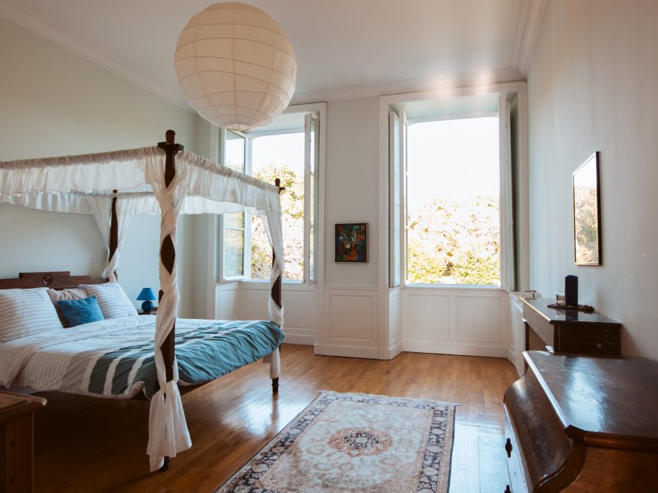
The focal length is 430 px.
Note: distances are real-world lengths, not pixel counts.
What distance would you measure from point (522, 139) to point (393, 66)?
1.73 meters

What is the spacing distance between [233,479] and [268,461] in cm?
27

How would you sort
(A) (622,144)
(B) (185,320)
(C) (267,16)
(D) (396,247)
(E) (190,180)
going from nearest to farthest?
(A) (622,144)
(C) (267,16)
(E) (190,180)
(B) (185,320)
(D) (396,247)

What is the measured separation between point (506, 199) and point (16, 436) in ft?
16.4

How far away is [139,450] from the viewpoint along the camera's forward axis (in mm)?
2815

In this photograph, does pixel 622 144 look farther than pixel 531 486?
Yes

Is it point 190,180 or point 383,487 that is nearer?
point 383,487

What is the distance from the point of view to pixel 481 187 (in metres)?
5.78

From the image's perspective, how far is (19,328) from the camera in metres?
3.39

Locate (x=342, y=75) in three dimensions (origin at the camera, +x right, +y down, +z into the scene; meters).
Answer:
(0.17, -2.09, 5.26)

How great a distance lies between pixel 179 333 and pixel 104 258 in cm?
186

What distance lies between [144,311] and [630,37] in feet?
16.2

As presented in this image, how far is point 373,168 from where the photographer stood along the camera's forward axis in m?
5.49

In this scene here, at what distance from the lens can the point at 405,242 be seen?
583cm

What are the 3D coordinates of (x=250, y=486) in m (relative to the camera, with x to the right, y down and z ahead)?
(-0.43, 1.31, 2.36)

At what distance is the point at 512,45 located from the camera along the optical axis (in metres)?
4.48

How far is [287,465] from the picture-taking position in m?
2.58

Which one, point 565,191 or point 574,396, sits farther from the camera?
point 565,191

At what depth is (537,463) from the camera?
1.15m

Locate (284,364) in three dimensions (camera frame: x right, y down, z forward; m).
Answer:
(-0.51, 1.38, 5.03)

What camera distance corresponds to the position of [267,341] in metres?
3.89

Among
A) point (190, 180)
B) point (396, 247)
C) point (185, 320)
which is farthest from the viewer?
point (396, 247)

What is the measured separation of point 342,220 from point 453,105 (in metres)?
2.09
